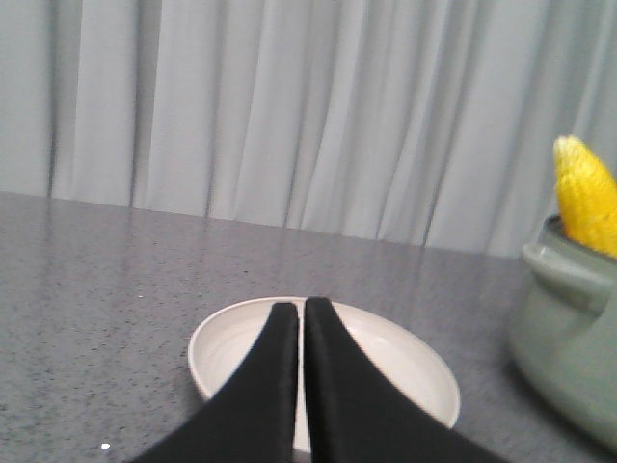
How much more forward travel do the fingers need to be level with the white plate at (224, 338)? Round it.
Approximately 0.22 m.
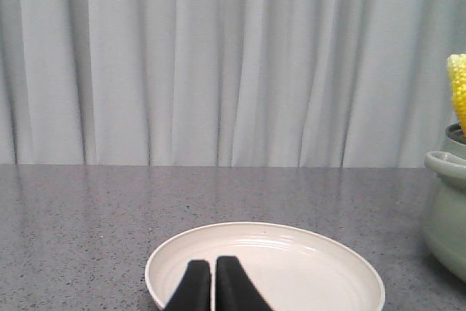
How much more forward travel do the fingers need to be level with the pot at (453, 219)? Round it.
Approximately 0.23 m.
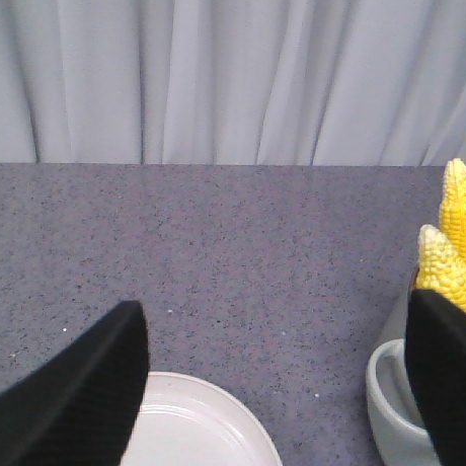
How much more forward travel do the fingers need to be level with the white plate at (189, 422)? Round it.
Approximately 0.21 m.
